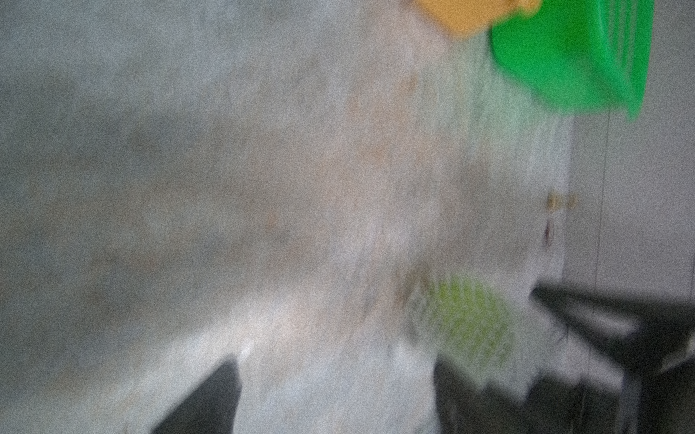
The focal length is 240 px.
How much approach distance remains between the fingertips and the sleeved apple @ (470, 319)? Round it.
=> roughly 0.08m
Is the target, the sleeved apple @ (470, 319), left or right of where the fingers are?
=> right
